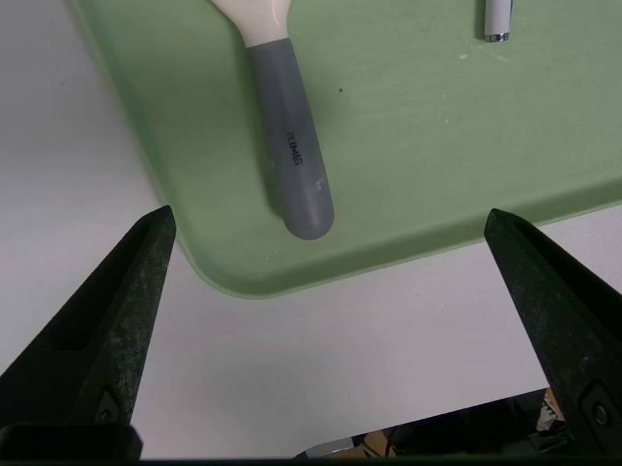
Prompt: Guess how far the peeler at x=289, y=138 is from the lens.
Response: 6.5 in.

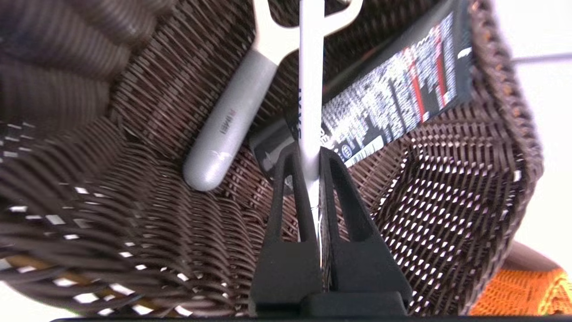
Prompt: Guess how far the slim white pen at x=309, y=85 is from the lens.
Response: 4.4 in.

